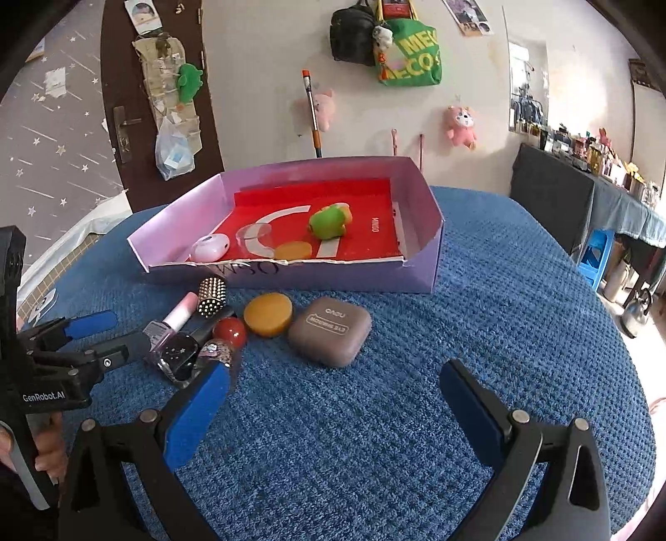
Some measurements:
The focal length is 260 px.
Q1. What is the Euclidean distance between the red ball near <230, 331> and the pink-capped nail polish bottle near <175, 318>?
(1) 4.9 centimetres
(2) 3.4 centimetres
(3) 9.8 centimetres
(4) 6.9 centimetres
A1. 4

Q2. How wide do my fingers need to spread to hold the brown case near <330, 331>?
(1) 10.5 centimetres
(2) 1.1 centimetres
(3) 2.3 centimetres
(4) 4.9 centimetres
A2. 4

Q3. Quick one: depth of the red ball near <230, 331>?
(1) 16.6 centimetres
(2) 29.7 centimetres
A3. 1

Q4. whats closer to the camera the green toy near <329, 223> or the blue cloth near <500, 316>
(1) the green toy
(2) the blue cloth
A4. 2

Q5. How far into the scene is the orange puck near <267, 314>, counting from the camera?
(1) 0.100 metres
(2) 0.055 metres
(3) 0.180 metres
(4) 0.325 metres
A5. 3

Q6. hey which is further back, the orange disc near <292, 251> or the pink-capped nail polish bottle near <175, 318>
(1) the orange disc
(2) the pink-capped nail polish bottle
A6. 1

